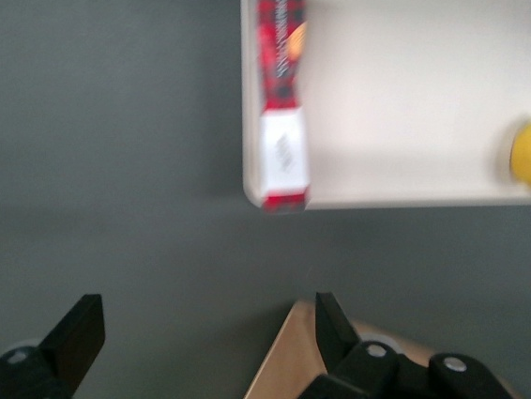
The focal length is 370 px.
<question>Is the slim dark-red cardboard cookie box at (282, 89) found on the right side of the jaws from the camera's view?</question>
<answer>Yes.</answer>
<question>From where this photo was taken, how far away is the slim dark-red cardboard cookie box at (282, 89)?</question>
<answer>Around 0.315 m.</answer>
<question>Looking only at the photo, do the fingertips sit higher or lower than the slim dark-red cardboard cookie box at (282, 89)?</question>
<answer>Lower.</answer>
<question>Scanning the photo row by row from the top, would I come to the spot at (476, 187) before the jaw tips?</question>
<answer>Yes.</answer>
